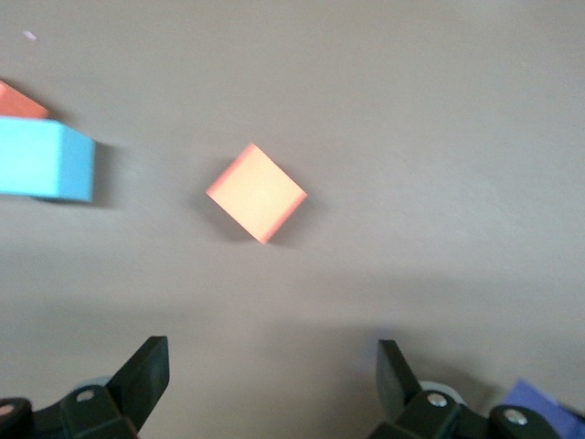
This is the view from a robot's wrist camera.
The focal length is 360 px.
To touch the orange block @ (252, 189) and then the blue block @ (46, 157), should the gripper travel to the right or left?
left
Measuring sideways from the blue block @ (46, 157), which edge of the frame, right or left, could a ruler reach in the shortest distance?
left
